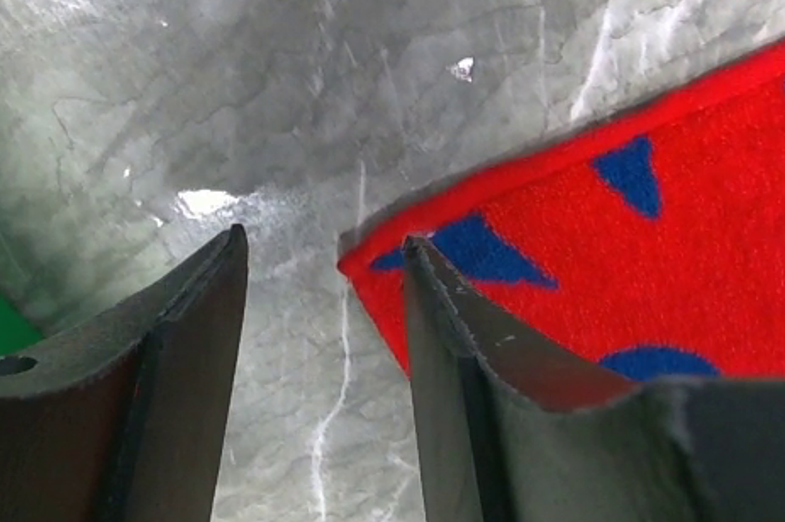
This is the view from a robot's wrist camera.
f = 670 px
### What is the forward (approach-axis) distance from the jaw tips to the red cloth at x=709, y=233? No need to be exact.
approximately 2 centimeters

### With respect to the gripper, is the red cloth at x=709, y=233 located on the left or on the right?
right

